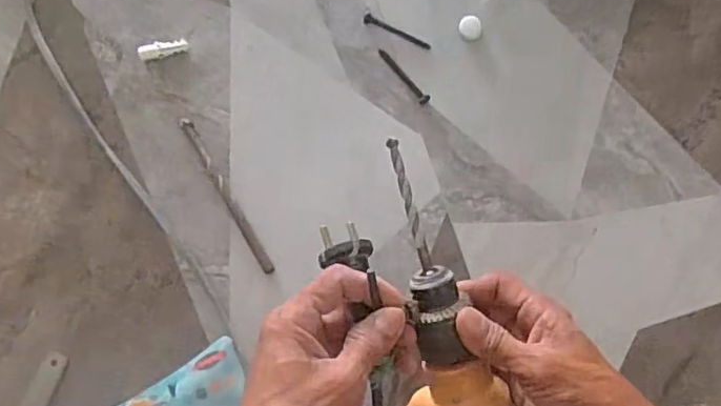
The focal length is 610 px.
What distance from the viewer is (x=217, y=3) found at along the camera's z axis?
542mm

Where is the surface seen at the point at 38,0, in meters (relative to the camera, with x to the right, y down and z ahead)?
(-0.272, -0.170, 0.562)

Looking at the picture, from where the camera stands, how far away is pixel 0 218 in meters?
0.529

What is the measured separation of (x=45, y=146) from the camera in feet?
1.753

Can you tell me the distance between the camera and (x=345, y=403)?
318 millimetres

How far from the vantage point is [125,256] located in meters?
0.516

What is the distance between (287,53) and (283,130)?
67mm

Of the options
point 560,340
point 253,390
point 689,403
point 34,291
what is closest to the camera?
point 253,390

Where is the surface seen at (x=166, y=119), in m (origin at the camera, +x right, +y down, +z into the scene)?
(-0.157, -0.067, 0.526)

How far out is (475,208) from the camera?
49.0 cm

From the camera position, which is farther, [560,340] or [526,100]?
[526,100]

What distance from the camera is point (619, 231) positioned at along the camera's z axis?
47.1 cm

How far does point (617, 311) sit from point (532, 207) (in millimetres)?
105

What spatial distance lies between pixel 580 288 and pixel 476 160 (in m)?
0.132

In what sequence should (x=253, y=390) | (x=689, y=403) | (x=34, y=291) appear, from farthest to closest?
1. (x=34, y=291)
2. (x=689, y=403)
3. (x=253, y=390)

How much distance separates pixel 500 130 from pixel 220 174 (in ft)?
0.759

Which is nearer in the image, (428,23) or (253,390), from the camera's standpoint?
(253,390)

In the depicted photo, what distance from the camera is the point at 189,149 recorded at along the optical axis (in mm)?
519

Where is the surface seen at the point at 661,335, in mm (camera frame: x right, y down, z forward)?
(236, 103, 458)

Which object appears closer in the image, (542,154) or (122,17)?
(542,154)

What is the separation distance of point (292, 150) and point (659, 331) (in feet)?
1.074

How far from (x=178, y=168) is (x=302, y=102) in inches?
4.54

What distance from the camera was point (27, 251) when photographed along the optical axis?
0.524 meters
